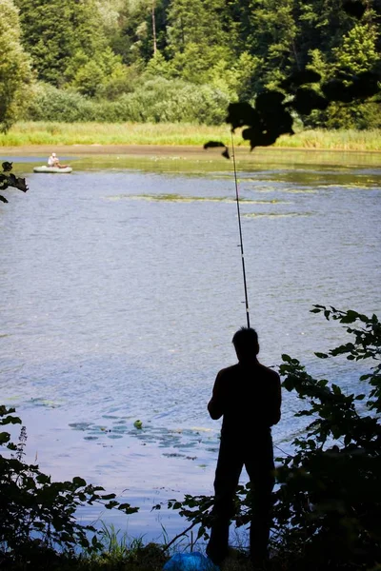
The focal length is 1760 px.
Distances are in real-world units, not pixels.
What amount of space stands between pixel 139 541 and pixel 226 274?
1993cm

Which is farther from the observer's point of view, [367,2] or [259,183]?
[259,183]

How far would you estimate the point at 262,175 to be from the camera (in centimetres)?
6477

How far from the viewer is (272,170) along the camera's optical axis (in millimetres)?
69485

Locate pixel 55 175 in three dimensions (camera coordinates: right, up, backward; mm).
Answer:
(-4981, 4065, -65161)

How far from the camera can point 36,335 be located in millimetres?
19804

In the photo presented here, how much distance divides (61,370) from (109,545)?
8.79 meters

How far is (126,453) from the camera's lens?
12.4m

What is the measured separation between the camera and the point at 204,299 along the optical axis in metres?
24.2

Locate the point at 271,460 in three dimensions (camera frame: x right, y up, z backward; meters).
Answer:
(0.35, -0.74, -7.51)

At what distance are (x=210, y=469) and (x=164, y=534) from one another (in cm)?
228

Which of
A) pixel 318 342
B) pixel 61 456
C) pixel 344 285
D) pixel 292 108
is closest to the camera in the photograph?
pixel 292 108

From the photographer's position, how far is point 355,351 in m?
7.41

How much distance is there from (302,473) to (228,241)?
3331 centimetres

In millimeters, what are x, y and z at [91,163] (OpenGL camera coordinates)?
(-4319, 5362, -77250)

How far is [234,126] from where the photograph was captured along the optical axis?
3701 mm

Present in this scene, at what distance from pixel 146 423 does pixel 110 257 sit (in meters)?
18.4

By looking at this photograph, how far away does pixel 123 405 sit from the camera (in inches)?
583

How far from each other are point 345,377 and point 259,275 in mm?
11853

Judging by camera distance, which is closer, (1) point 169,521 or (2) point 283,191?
(1) point 169,521

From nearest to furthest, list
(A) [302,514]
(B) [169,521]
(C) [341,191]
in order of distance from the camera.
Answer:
(A) [302,514], (B) [169,521], (C) [341,191]

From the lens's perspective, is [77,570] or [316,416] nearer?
[77,570]

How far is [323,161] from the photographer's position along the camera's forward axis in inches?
3063
